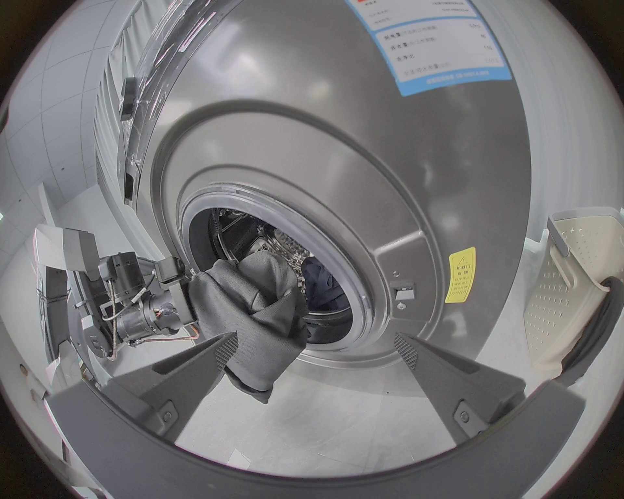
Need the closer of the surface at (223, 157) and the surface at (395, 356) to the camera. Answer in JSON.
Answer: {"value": "surface at (223, 157)"}
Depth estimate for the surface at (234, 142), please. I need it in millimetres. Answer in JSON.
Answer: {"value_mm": 112}
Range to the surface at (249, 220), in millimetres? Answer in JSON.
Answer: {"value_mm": 535}
